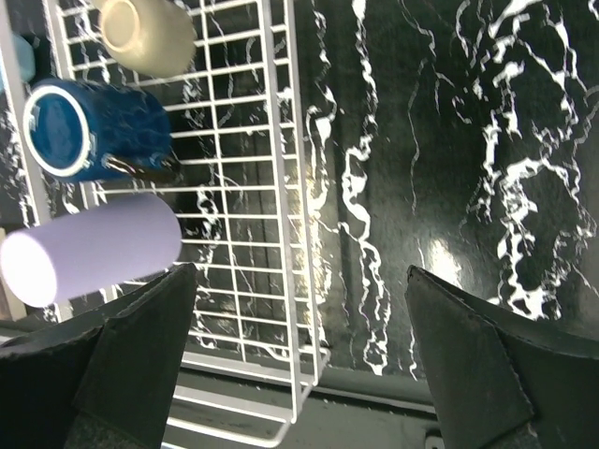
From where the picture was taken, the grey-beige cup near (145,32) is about eleven inches away.
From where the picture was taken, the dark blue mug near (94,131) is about eleven inches away.
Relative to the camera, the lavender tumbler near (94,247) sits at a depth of twelve inches.
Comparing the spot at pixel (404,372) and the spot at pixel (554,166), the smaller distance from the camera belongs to the spot at pixel (554,166).
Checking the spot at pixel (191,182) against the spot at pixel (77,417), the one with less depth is the spot at pixel (77,417).
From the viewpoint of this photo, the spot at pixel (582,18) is ten inches away.
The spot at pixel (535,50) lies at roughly eleven inches from the camera.
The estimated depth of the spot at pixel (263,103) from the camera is fourteen inches.
